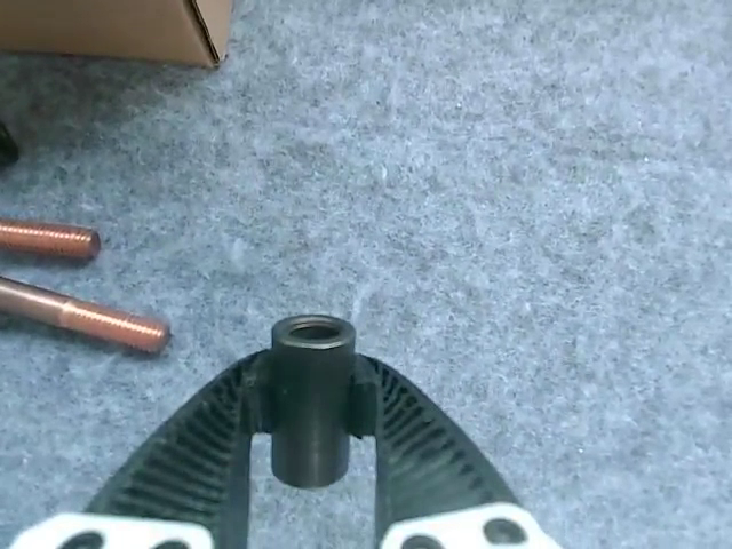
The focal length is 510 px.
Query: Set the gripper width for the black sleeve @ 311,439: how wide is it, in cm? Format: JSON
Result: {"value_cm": 1.9}
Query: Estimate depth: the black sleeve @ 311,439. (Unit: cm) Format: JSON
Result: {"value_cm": 11.8}
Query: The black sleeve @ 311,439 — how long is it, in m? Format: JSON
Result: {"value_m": 0.040}
